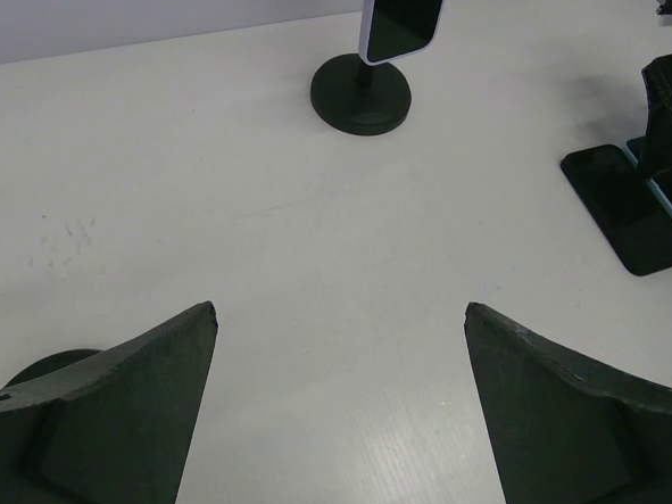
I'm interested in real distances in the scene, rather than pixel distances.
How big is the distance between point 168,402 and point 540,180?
46.3 centimetres

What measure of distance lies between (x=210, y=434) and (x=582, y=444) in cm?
30.5

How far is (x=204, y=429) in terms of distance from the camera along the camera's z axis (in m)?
0.33

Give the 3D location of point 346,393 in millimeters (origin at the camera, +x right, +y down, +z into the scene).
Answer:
(8, 112, 351)

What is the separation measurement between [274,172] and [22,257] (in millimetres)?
231

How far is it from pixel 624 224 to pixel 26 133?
60.3cm

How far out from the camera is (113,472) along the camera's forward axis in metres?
0.08

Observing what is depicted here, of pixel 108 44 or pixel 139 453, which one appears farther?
pixel 108 44

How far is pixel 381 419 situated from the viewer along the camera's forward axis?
344 millimetres

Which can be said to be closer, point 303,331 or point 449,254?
point 303,331

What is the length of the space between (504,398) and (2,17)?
0.57 metres

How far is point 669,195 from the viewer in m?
0.47

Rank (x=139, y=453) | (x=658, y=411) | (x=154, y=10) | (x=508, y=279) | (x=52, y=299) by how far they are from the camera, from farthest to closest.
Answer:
(x=154, y=10), (x=508, y=279), (x=52, y=299), (x=139, y=453), (x=658, y=411)

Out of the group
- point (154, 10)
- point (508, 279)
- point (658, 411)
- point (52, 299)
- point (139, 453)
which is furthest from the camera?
point (154, 10)

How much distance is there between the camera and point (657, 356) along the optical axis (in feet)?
1.28

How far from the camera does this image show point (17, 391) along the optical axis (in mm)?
78

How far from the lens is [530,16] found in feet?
2.00

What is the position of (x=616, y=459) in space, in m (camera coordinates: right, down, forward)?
(0.043, 0.031, 0.065)

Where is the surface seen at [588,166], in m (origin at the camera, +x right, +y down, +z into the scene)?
(0.274, -0.092, 0.477)

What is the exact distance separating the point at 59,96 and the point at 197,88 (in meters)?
0.14

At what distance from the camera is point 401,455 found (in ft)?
1.09

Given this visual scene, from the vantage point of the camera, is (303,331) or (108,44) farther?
(108,44)

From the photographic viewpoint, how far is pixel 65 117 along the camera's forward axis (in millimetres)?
452
